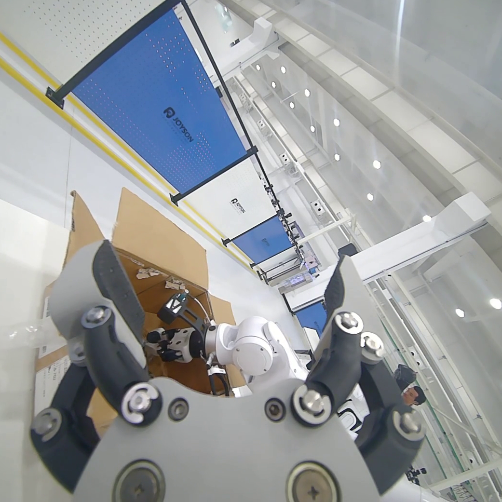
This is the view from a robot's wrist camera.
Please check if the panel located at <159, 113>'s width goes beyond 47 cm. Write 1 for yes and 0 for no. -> 1
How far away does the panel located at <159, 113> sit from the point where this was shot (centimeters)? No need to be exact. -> 195 cm or so.
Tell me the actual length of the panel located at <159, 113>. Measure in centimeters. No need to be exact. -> It comes to about 137 cm.
